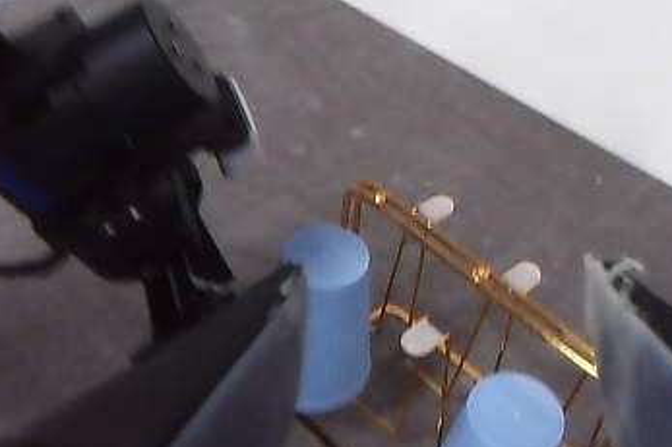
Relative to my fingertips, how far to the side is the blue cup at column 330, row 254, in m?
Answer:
0.084 meters left
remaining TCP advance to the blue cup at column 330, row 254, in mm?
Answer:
about 369 millimeters
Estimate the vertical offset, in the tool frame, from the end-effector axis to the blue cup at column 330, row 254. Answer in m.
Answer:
0.211 meters down
